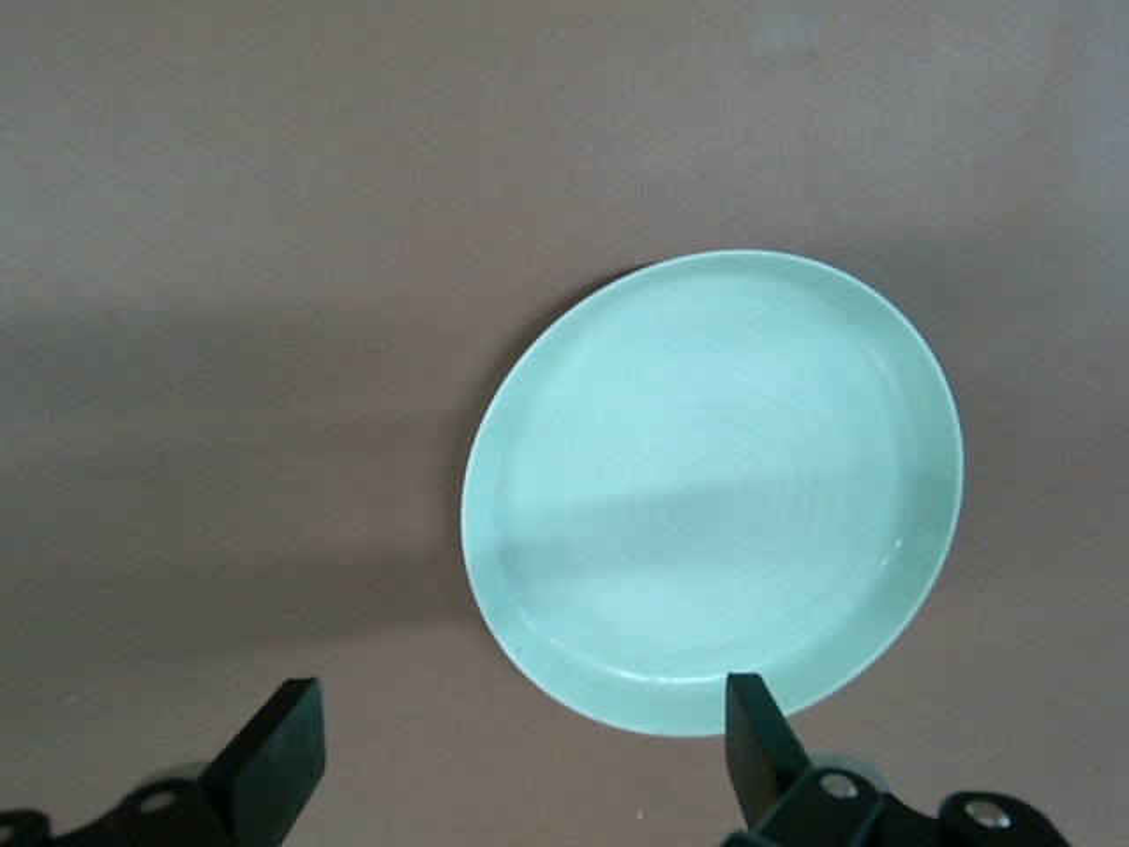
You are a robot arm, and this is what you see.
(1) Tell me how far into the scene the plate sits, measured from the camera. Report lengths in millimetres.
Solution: 258 millimetres.
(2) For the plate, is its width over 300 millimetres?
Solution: No.
